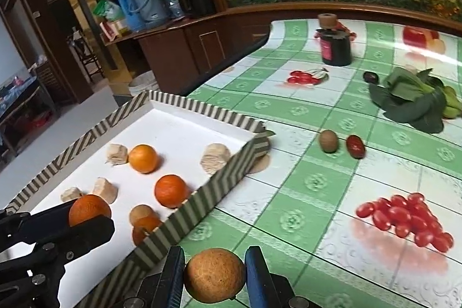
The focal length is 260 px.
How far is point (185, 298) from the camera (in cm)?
19.0
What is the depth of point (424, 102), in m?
0.225
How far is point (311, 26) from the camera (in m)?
0.461
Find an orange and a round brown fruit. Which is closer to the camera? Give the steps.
Orange: at (143, 158), depth ≈ 28.7 cm
Round brown fruit: at (215, 274), depth ≈ 10.6 cm
Compare the depths: 10.6 < 28.7
Answer: round brown fruit
